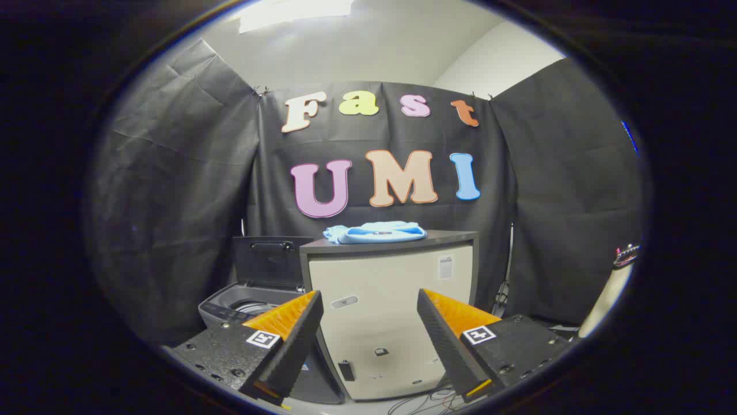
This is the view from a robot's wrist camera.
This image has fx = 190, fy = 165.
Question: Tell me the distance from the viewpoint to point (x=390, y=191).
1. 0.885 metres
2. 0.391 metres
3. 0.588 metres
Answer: 1

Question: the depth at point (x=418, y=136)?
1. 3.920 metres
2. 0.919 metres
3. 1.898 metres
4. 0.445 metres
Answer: 2

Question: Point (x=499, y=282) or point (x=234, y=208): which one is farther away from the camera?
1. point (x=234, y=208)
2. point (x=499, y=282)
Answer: 2

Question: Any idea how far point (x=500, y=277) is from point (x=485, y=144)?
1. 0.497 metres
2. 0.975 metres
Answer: 2

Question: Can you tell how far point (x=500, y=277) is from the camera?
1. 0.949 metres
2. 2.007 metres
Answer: 1

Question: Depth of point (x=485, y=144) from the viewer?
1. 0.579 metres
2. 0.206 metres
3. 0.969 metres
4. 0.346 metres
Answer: 3

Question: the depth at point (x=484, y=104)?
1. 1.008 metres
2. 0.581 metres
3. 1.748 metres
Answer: 1

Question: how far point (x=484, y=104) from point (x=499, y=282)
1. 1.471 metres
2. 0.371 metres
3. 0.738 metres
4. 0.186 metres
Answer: 1

